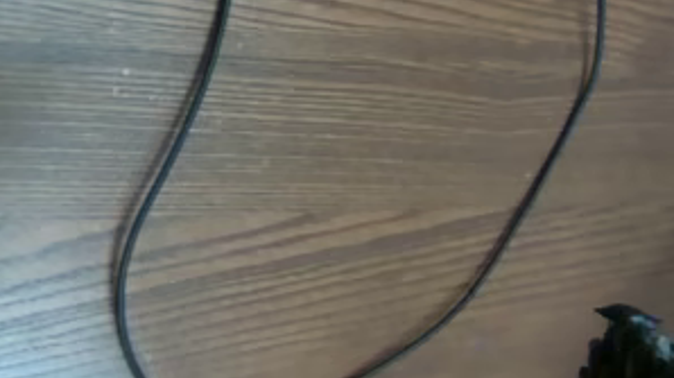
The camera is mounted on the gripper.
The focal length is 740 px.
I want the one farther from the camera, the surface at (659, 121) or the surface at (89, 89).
The surface at (659, 121).
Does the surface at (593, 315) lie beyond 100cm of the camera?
No.
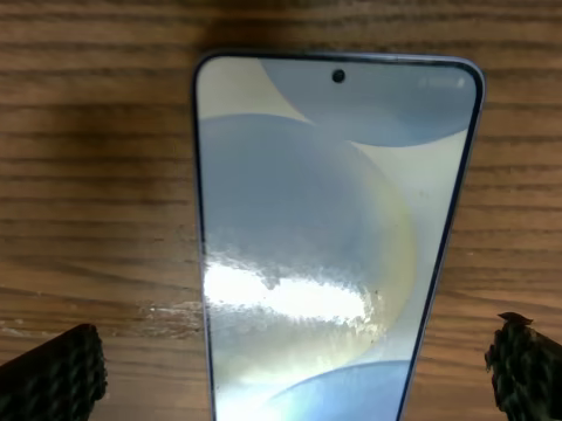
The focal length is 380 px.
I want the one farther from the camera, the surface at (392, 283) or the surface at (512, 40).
The surface at (392, 283).
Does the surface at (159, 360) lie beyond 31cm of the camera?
No.
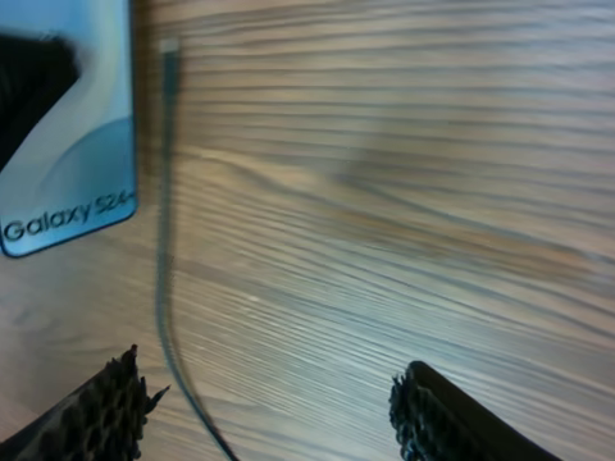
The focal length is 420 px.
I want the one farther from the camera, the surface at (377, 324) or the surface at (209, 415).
The surface at (209, 415).
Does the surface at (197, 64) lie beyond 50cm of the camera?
No.
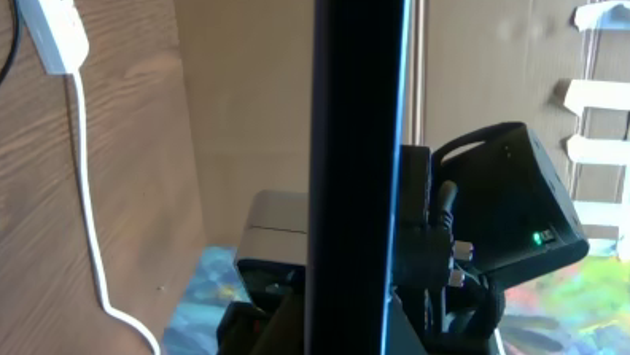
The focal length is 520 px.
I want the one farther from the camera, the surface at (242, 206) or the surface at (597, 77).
The surface at (242, 206).
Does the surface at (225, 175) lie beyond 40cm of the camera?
Yes.
